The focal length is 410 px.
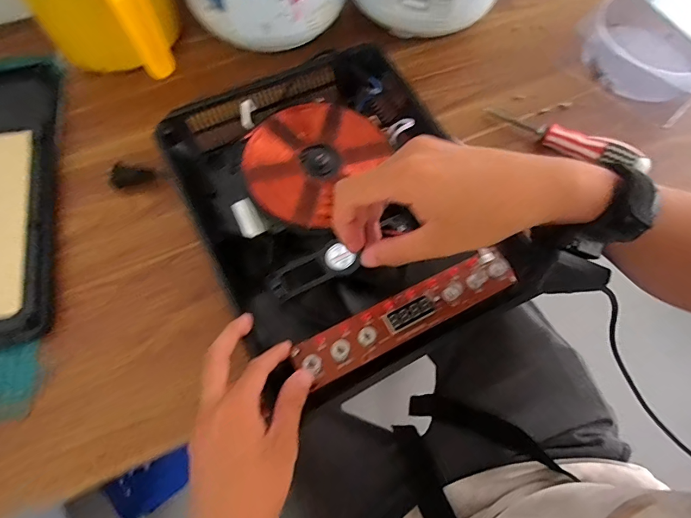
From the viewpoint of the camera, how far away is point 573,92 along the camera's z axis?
0.532m

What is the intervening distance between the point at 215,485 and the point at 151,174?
0.334m

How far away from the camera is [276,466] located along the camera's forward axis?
0.874ft

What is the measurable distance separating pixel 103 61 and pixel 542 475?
27.40 inches

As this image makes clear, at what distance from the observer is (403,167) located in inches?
9.12

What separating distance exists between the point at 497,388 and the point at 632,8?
0.549 metres

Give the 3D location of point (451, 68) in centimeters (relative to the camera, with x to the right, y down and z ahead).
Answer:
(14.2, -25.4, 54.7)

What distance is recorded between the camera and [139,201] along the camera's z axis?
0.437 m

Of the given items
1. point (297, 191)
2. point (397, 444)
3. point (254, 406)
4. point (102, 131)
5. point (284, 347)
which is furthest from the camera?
point (397, 444)

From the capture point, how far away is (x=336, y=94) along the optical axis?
0.483 m

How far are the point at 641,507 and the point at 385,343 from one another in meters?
0.201

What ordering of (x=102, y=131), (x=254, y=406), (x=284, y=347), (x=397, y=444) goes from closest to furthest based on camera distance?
(x=254, y=406) < (x=284, y=347) < (x=102, y=131) < (x=397, y=444)

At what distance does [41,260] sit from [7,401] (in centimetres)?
13.1

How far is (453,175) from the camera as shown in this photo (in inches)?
8.98

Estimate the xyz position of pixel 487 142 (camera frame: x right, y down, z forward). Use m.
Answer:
(0.175, -0.144, 0.508)

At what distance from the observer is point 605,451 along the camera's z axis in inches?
18.58

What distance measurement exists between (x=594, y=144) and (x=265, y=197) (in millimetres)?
364

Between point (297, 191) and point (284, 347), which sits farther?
point (297, 191)

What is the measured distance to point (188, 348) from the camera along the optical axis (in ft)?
1.249

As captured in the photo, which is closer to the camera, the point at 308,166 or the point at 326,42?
the point at 308,166

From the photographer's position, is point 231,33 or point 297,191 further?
point 231,33

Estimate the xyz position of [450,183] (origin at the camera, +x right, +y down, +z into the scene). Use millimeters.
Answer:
(59, -42, 230)

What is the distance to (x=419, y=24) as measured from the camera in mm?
524
